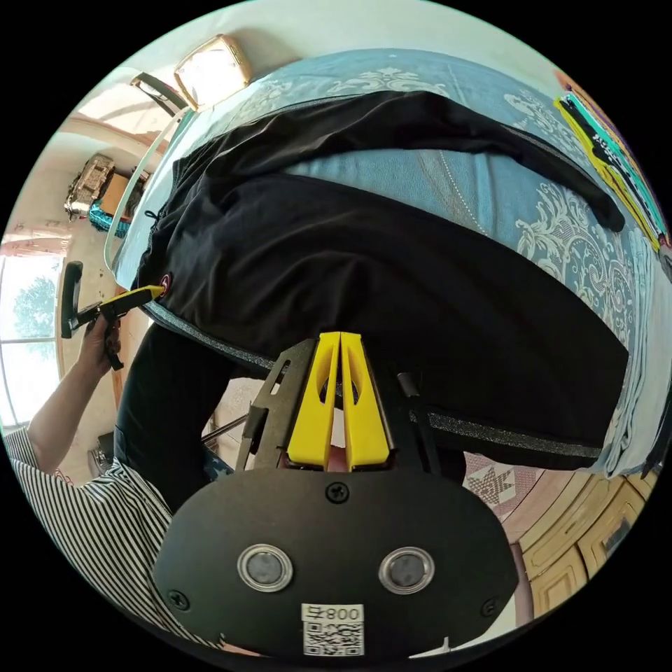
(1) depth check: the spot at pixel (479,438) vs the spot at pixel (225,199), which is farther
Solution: The spot at pixel (225,199).
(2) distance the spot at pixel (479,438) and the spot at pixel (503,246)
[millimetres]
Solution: 212 millimeters.
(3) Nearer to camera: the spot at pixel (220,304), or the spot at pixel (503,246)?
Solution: The spot at pixel (503,246).
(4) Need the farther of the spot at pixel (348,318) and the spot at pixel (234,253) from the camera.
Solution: The spot at pixel (234,253).
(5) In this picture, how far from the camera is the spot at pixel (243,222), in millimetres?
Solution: 248 millimeters.
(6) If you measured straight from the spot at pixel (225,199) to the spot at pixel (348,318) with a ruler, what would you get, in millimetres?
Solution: 307 millimeters.
